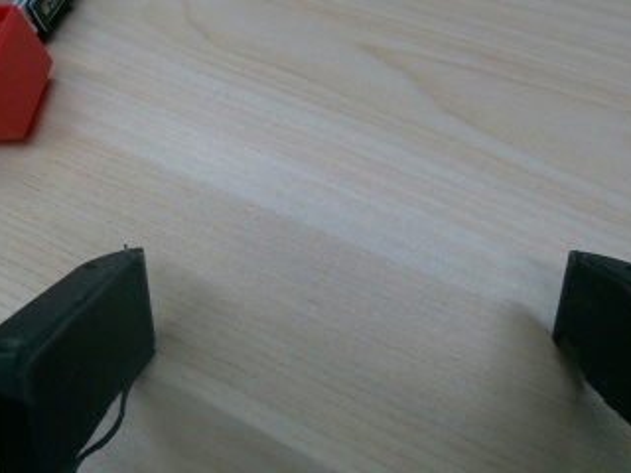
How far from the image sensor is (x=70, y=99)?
132 mm

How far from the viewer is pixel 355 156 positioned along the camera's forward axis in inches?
4.77

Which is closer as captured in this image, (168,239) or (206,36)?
(168,239)

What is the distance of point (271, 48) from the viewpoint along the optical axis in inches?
5.60

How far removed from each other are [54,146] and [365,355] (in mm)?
105

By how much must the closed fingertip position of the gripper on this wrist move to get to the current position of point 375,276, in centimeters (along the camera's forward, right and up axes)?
(-0.8, 0.6, -0.3)

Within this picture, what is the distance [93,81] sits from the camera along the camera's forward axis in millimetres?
135

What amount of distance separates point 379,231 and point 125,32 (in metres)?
0.113

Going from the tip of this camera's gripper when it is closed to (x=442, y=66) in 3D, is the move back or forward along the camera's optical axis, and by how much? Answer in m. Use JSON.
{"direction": "forward", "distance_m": 0.026}

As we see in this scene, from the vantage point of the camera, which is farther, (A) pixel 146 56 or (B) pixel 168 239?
(A) pixel 146 56

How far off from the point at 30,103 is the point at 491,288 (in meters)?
0.136

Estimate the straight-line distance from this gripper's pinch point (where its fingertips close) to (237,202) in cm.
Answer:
3.3

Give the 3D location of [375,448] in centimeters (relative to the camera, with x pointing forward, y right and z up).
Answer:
(8.7, 1.2, -4.3)

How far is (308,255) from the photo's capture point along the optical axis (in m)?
0.107

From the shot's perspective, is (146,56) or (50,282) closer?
(50,282)

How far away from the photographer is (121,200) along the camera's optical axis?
115mm

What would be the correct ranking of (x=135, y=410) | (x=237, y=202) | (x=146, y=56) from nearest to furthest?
1. (x=135, y=410)
2. (x=237, y=202)
3. (x=146, y=56)

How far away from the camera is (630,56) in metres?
0.141

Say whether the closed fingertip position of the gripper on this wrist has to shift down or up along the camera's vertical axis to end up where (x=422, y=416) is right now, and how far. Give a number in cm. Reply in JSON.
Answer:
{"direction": "down", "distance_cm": 3.1}

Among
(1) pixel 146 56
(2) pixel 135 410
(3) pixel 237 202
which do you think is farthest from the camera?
(1) pixel 146 56

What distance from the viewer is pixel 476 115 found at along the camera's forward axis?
128mm

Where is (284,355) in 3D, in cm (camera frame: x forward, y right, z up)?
(9.6, -0.7, -2.7)

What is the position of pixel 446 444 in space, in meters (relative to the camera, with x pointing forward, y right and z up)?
(0.088, 0.027, -0.043)

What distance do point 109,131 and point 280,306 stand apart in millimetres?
75

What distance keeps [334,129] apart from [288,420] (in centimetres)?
8.0

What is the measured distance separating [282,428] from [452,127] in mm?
94

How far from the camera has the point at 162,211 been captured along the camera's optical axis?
0.113 meters
